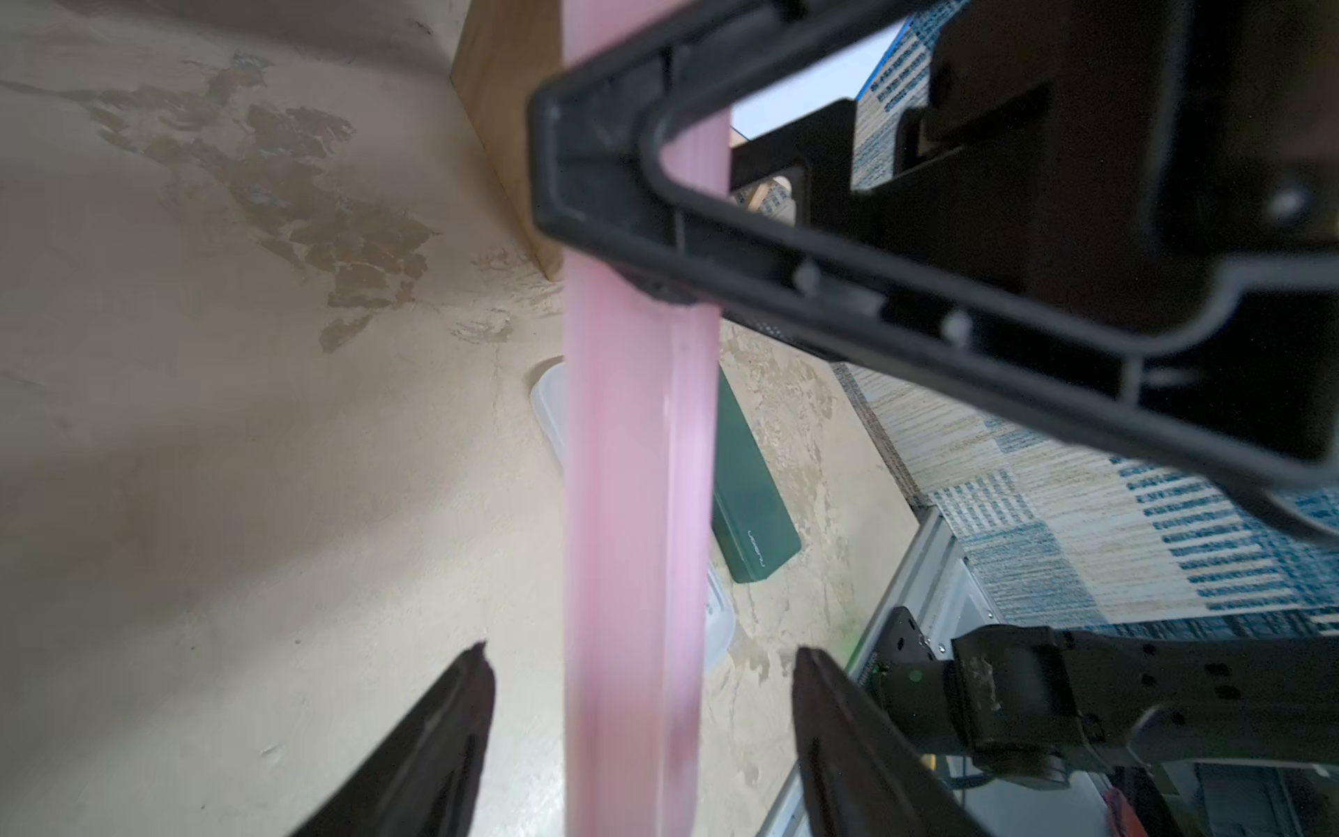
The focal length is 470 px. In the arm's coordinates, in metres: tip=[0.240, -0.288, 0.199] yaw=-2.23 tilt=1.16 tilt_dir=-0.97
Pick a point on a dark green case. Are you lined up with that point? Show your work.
Dark green case: pixel (750, 518)
Going straight down, the gripper lands at: (423, 711)
Gap right in the image ~ 0.215 m
Gap up in the image ~ 0.130 m
Image right, in the arm's axes = (cos(yaw), sin(yaw)) = (cos(-2.23), sin(-2.23)) = (-0.612, -0.790)
Image up, in the arm's axes = (-sin(yaw), cos(yaw)) = (0.790, -0.612)
Move = gap right * image right + gap up * image up = 0.215 * (-0.612, -0.790) + 0.130 * (0.790, -0.612) = (-0.029, -0.249) m
Target = tip + move = (0.240, -0.288) + (-0.029, -0.249) = (0.211, -0.537) m
Length of the move = sqrt((-0.029)**2 + (-0.249)**2) = 0.251 m
Lined up (within 0.02 m)? 0.251 >= 0.02, so no
